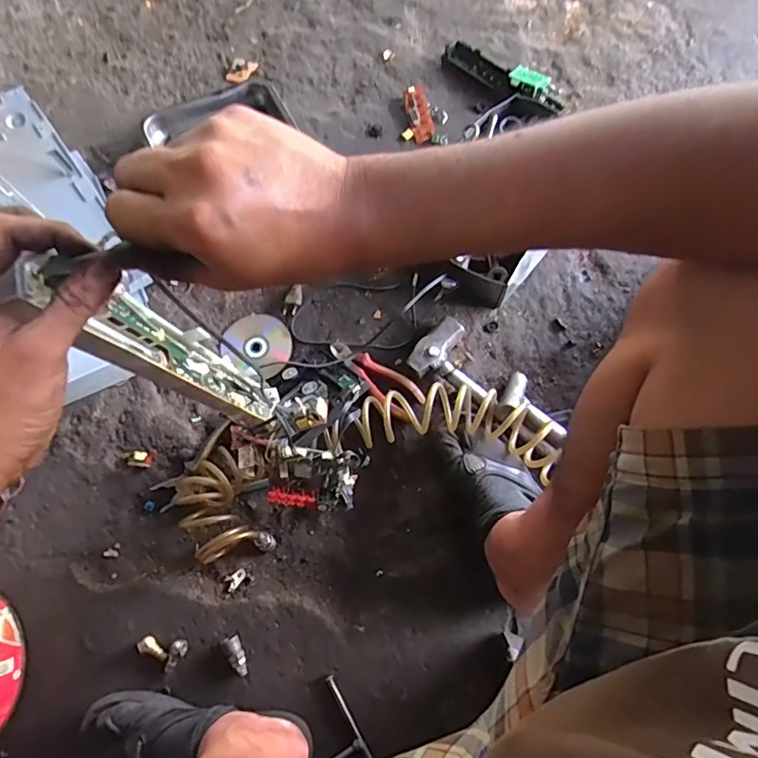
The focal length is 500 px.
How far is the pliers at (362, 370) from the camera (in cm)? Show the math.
Opposite edges: (337, 343), (421, 405)
True size across the view ~ 16.6 cm
Apparent size = sqrt((421 - 337)**2 + (405 - 343)**2) = 104 px
Depth = focal length * true size / apparent size = 500 * 16.6 / 104 = 79.8 cm
